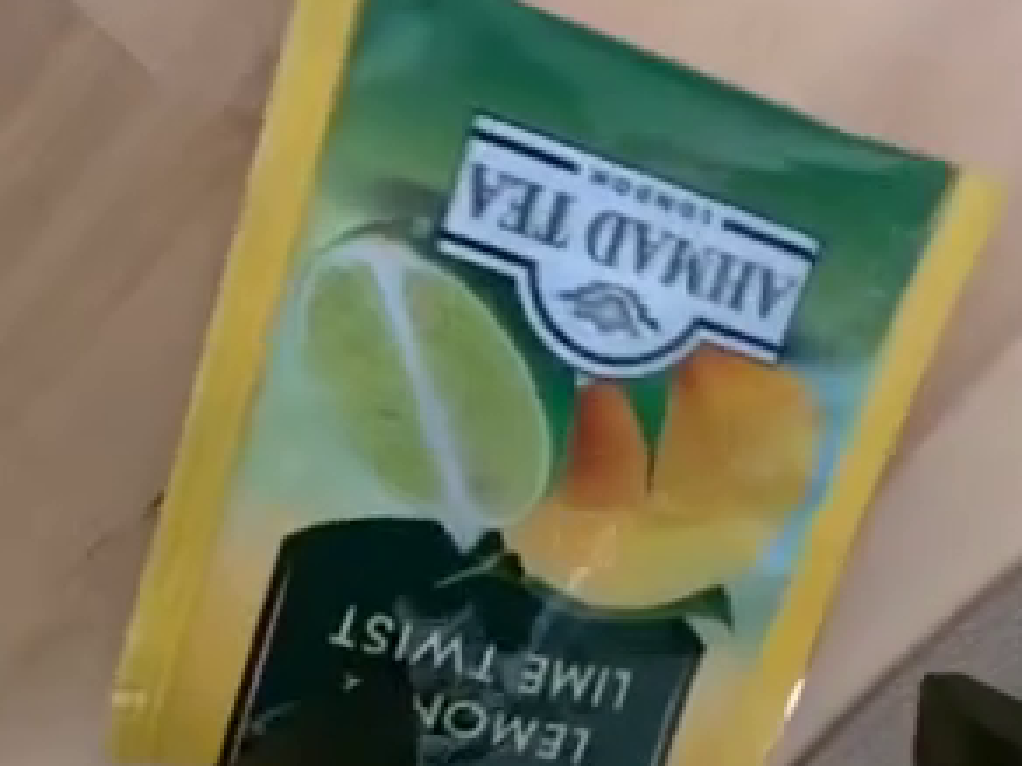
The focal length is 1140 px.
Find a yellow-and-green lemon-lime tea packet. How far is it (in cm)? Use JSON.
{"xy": [544, 355], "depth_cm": 10.2}
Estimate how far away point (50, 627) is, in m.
0.10
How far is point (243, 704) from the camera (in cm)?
10.5
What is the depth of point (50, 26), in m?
0.09
